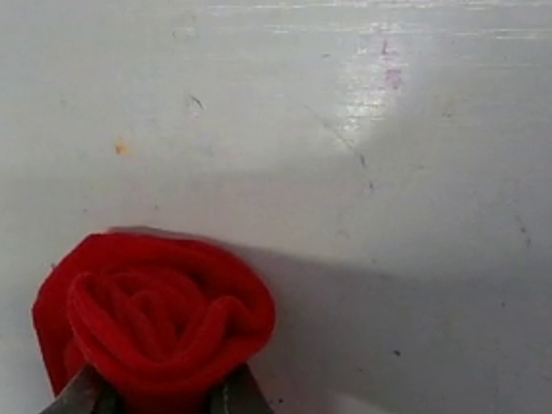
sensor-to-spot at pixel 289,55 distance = 12.1 cm
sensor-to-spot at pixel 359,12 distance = 11.2 cm
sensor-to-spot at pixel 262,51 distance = 12.3 cm
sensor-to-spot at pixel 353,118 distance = 12.0 cm
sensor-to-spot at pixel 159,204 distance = 14.8 cm
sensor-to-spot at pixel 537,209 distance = 11.1 cm
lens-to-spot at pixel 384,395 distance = 14.1 cm
